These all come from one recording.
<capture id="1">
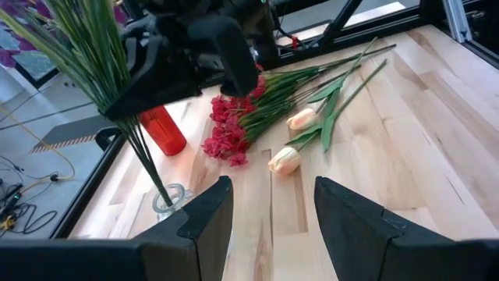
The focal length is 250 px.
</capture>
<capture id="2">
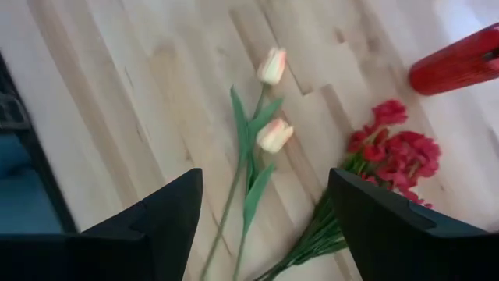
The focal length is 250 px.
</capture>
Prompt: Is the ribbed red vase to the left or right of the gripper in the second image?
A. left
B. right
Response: B

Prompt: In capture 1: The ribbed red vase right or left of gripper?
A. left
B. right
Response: A

